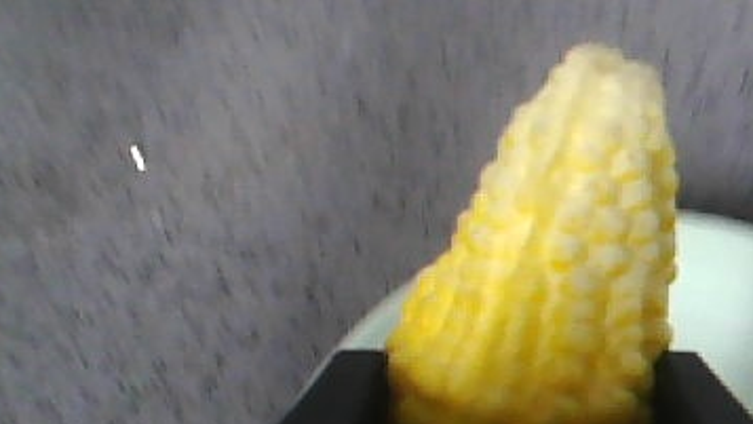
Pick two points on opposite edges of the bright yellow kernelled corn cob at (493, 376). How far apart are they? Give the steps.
True span ~ 2.7 cm
Opposite edges: (392, 374), (651, 381)
Span in the image = sqrt((651 - 392)**2 + (381 - 374)**2) = 259 px
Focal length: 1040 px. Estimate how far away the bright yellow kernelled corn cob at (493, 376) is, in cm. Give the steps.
Distance = focal length * true span / span in the image = 1040 * 2.7 / 259 = 10.8 cm
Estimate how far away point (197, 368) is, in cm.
28.9
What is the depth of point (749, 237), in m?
0.259
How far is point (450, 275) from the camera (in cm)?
11.1
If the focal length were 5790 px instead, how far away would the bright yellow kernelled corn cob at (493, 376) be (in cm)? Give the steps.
Distance = focal length * true span / span in the image = 5790 * 2.7 / 259 = 60.4 cm
